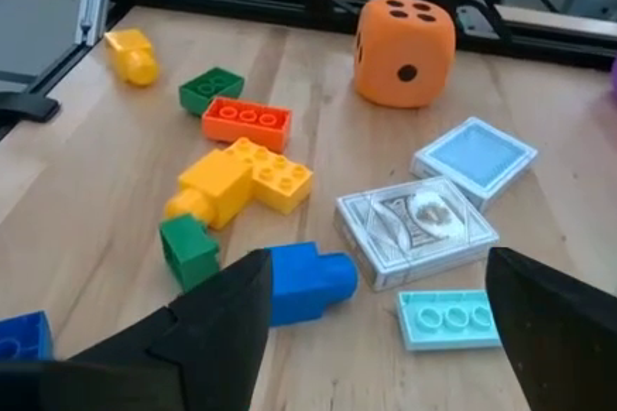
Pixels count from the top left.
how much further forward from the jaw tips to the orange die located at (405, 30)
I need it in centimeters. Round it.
Around 31 centimeters

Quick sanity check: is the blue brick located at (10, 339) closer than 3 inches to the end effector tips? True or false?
False

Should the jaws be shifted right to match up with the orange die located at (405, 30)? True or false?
True

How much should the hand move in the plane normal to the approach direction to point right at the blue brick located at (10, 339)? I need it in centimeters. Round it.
Left by 16 centimeters / down by 8 centimeters

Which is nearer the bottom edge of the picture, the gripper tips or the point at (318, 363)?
The point at (318, 363)

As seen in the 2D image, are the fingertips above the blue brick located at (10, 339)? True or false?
True

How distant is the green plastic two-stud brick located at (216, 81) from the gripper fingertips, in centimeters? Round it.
Around 32 centimeters

